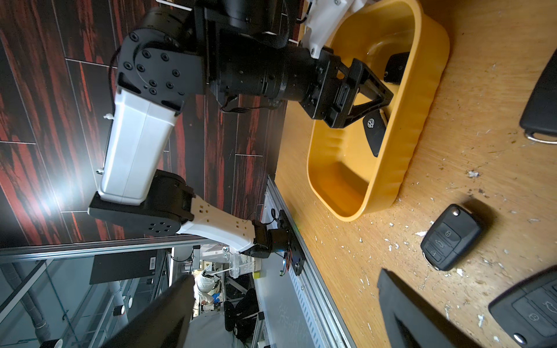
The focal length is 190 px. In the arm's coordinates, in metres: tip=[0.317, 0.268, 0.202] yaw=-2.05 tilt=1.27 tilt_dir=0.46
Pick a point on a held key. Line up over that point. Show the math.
Held key: pixel (372, 132)
Spot straight below the gripper: (501, 250)
Gap right in the image ≈ -0.107 m
Gap up in the image ≈ 0.126 m
Image right, in the arm's axes = (cos(yaw), sin(yaw)) = (cos(-2.05), sin(-2.05)) = (-0.461, -0.887)
Image up, in the arm's axes = (-sin(yaw), cos(yaw)) = (0.887, -0.461)
Move = gap right * image right + gap up * image up = -0.107 * (-0.461, -0.887) + 0.126 * (0.887, -0.461) = (0.161, 0.037) m
Target = tip + move = (0.317, 0.268) + (0.161, 0.037) = (0.478, 0.305) m
Distance to move = sqrt(0.161^2 + 0.037^2) = 0.165 m
Lined up already (within 0.02 m)? 0.165 >= 0.02, so no
